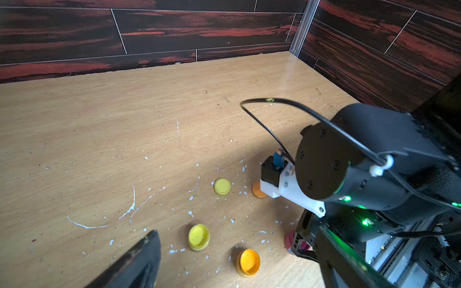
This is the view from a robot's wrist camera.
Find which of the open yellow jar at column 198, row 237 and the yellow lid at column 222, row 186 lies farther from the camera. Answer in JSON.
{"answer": "yellow lid"}
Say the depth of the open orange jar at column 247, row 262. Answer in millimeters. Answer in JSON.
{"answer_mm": 237}
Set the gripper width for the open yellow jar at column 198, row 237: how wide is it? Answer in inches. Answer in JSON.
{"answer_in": 1.3}
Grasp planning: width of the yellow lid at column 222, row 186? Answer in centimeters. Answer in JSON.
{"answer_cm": 3.5}
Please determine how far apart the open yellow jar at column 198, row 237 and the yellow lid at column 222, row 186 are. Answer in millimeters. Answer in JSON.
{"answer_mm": 93}
